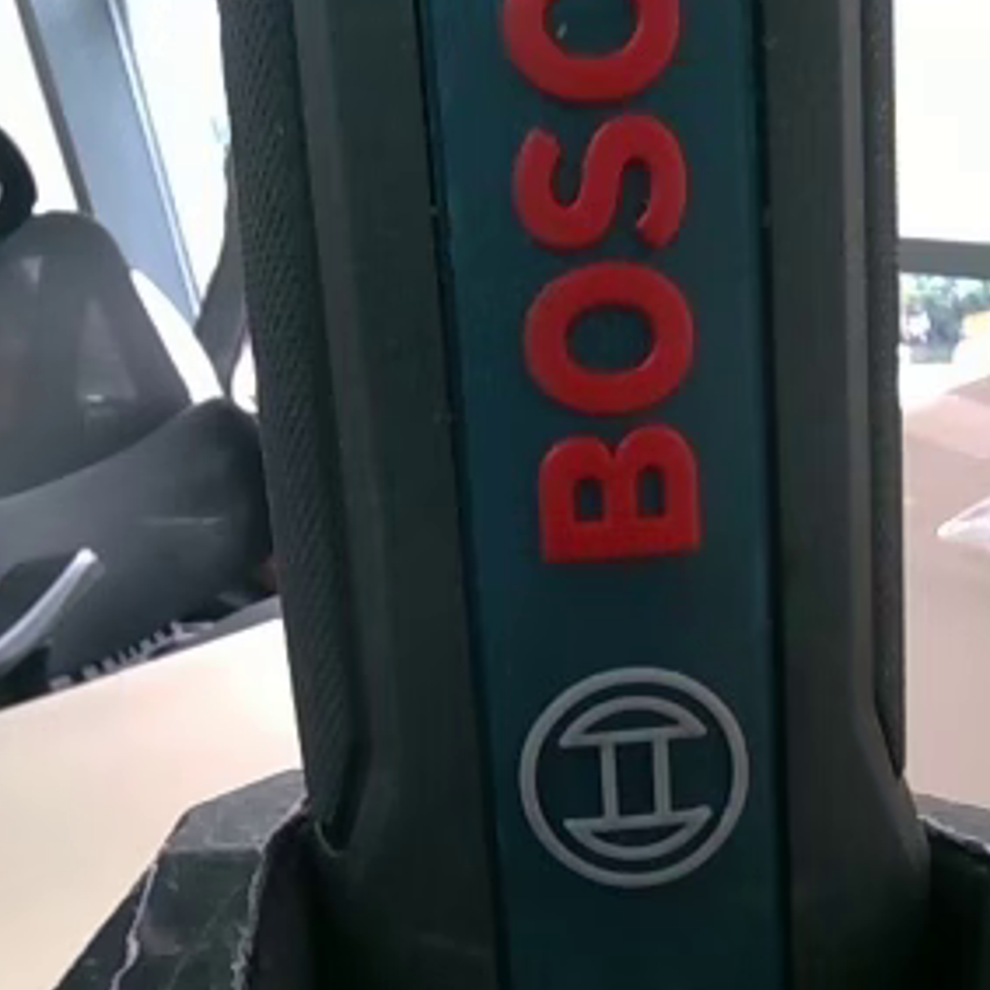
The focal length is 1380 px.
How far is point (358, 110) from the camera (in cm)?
6.3
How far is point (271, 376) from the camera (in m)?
0.070
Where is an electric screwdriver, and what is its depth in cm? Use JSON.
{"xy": [561, 82], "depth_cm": 6.2}
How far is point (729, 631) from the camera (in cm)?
6.8
